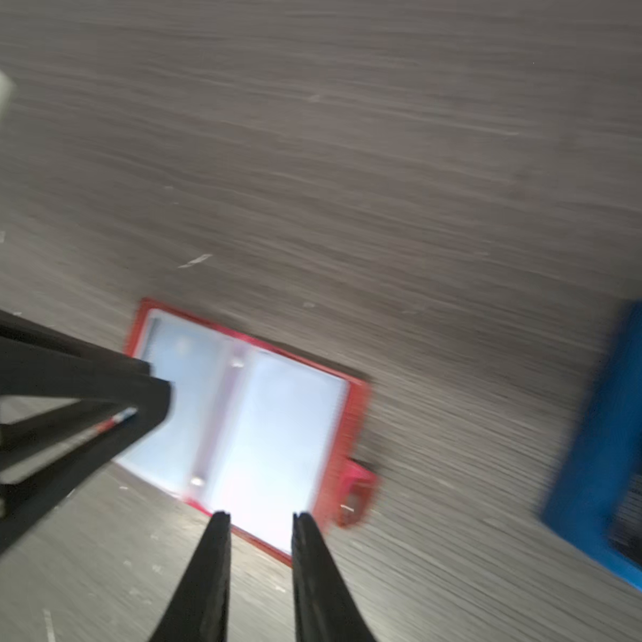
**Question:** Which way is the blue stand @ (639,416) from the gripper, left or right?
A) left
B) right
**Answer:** B

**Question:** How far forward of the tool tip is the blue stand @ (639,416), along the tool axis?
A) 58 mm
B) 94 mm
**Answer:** A

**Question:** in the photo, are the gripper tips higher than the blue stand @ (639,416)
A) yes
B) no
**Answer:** B

